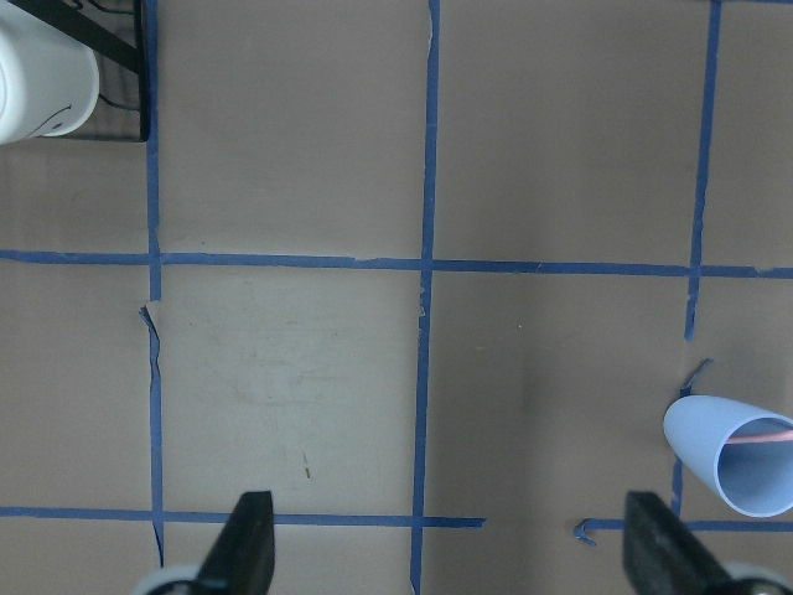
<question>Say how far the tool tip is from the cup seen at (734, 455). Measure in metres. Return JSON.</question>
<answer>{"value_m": 0.445}</answer>
